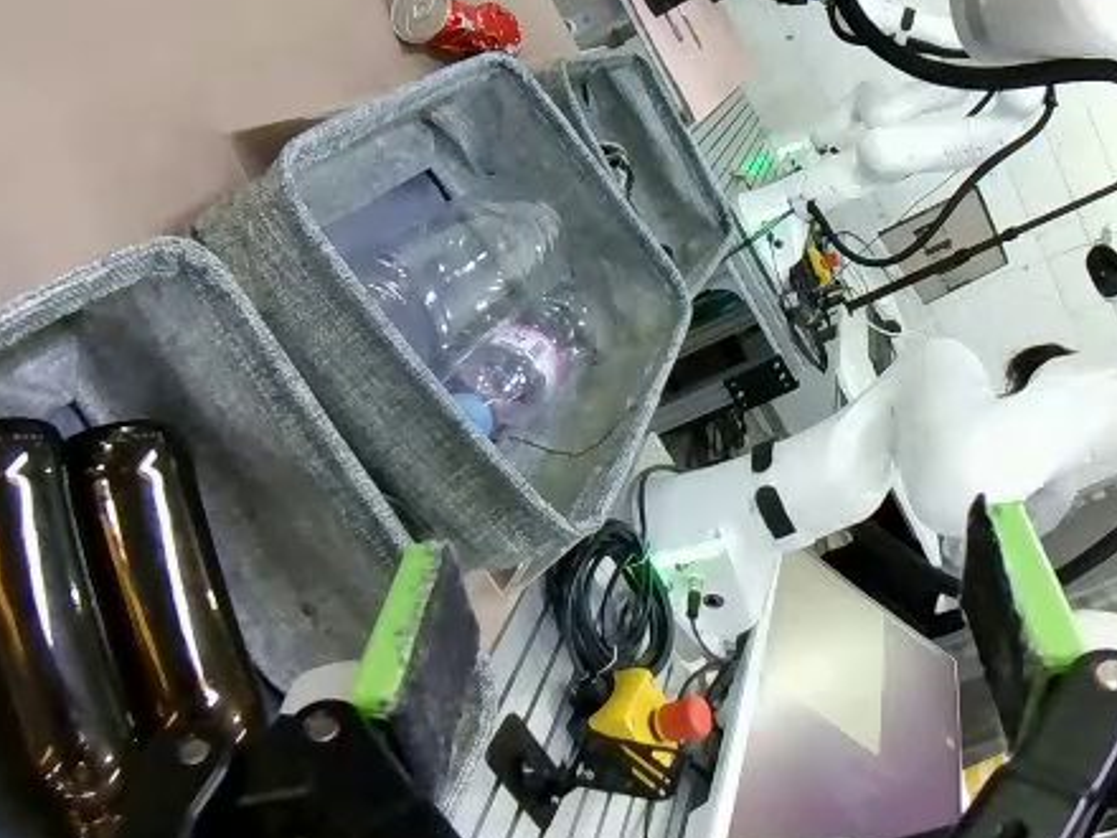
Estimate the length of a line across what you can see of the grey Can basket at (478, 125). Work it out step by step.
True size ≈ 22.6 cm
Edge pixels: (338, 116), (615, 499)
Apparent size = √((615 − 338)² + (499 − 116)²) = 473 px
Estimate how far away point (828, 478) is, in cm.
89.0
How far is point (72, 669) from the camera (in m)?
0.224
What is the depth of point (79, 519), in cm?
26.5
